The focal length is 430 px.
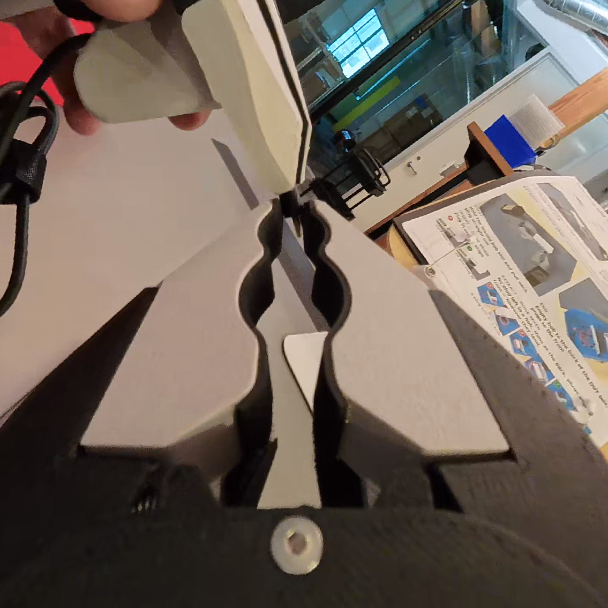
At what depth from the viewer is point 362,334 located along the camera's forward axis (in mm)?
85

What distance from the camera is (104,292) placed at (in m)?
0.31

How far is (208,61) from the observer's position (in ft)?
0.34

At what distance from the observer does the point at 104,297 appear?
0.31 meters

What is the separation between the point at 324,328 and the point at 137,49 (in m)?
0.53

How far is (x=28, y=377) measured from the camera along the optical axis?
0.24m

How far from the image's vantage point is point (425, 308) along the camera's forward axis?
9.2 centimetres

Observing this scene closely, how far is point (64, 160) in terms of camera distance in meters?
0.34

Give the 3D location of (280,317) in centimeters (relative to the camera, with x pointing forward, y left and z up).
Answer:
(52.8, 2.7, -1.1)

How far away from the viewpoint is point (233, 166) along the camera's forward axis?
67.5 cm

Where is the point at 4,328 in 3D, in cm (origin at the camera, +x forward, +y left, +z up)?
(23.9, 16.5, -1.1)

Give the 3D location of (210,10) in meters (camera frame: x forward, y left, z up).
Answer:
(0.097, 0.023, 0.073)

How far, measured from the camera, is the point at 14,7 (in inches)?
4.97

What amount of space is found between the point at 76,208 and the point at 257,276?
293 millimetres
